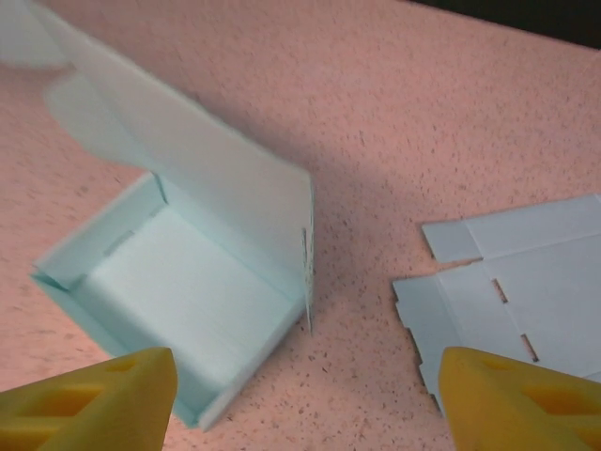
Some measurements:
estimated depth of point (428, 304) (inches) = 10.9
estimated depth of the tray at (174, 301) (inches) = 10.5
point (434, 332) distance from lens (inches) = 10.6
